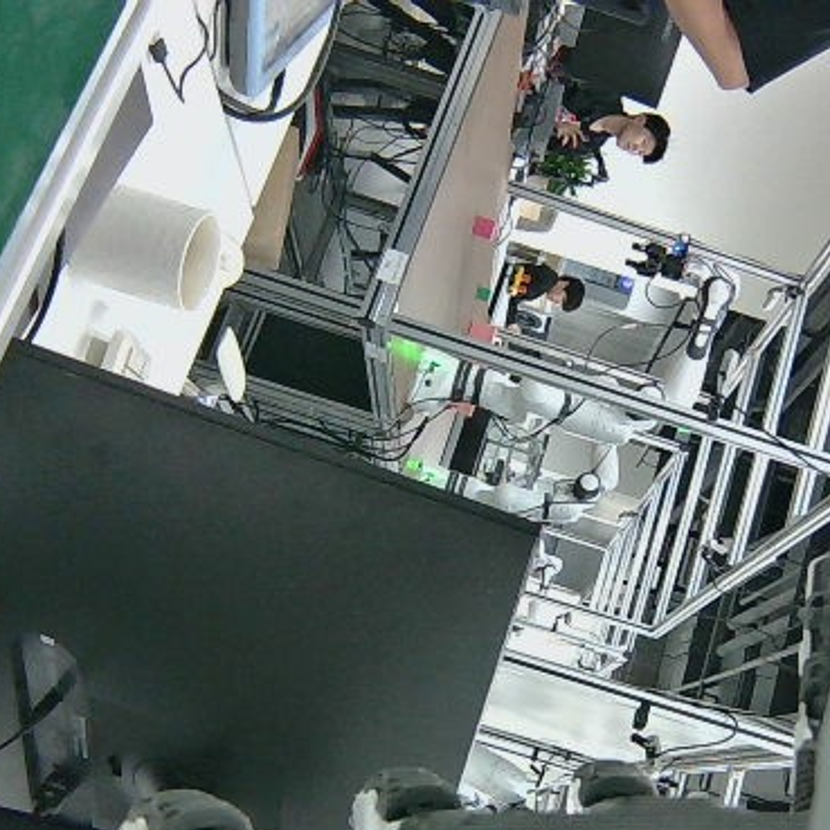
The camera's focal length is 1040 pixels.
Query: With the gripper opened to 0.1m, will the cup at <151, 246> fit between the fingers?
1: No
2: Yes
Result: 2
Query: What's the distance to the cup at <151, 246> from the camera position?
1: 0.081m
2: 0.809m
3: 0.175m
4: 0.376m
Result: 2
